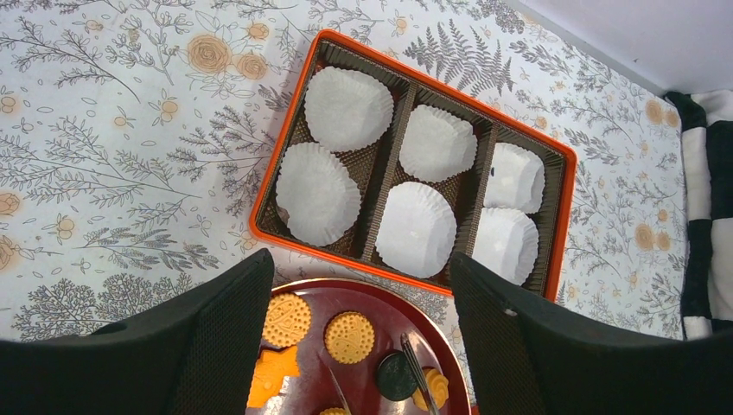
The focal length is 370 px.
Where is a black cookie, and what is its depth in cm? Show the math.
Location: (395, 379)
Endpoints: (377, 385), (410, 371)
Span in the image = √((410 - 377)² + (385 - 371)²) = 36 px
Real span ≈ 3.6 cm
Depth = focal length · real span / span in the image = 370 · 3.6 / 36 = 37.0 cm
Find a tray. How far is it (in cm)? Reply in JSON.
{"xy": [378, 173], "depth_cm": 37.1}
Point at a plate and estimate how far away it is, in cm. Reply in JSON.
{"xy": [334, 296], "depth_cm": 36.5}
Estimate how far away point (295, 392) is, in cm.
34.1
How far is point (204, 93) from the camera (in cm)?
35.1
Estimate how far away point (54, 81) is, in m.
0.311
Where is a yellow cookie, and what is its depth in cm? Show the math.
Location: (349, 330)
Endpoints: (331, 355), (367, 319)
Span in the image = √((367 - 331)² + (355 - 319)²) = 51 px
Real span ≈ 4.7 cm
Depth = focal length · real span / span in the image = 370 · 4.7 / 51 = 34.1 cm
